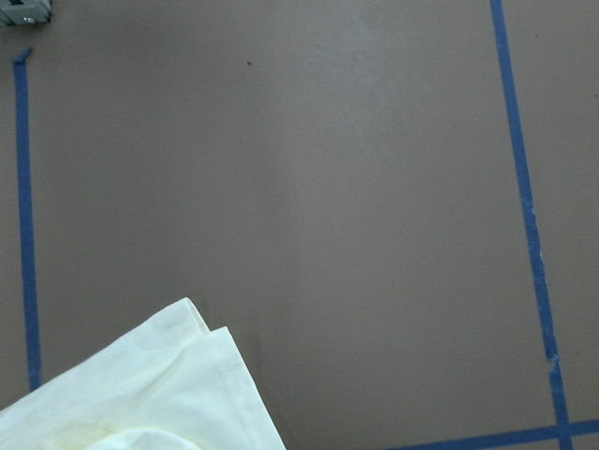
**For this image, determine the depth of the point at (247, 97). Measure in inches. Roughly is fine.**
~14 in

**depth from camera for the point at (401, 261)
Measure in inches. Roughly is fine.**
~14 in

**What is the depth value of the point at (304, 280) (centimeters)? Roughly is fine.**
~34 cm

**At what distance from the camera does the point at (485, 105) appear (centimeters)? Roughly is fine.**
~36 cm

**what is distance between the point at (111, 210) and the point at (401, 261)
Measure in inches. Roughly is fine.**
~9 in

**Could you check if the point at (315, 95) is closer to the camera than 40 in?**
Yes

